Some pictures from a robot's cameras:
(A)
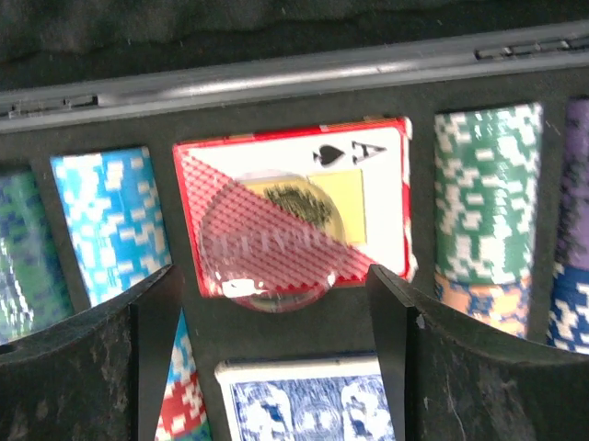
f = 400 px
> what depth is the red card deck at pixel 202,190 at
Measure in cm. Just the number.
15.8
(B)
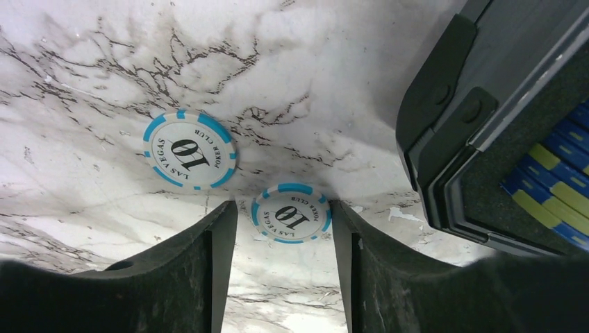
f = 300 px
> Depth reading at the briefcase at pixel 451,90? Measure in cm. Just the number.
8.1
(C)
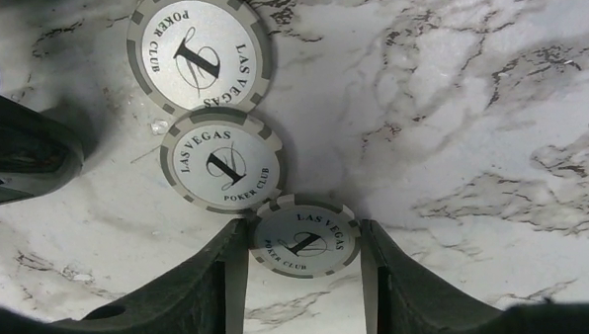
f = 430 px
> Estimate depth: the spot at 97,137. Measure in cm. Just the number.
14.1
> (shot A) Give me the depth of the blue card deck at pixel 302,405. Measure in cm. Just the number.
19.1
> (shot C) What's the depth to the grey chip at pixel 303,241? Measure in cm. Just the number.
15.4
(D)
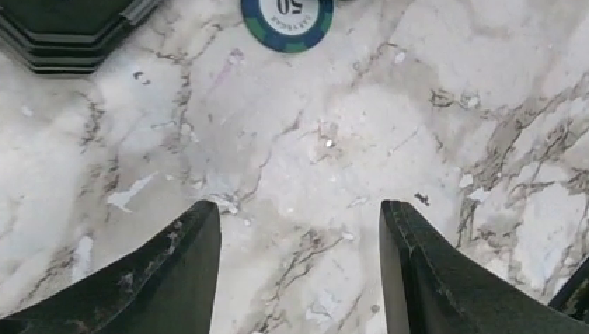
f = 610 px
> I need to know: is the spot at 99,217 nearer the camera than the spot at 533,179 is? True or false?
true
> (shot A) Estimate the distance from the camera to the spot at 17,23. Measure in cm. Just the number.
14.3
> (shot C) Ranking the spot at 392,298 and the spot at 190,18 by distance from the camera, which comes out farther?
spot at 190,18
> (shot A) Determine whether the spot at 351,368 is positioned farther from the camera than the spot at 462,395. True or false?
true
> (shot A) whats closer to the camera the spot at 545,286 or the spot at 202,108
spot at 202,108
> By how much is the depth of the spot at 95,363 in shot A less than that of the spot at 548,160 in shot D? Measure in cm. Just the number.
22.4
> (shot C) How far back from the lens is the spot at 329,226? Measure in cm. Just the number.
14.9
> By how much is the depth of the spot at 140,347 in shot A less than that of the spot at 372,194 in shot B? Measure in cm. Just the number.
4.0
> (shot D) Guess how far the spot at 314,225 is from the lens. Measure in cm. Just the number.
25.6
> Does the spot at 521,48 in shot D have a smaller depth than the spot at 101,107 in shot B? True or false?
false
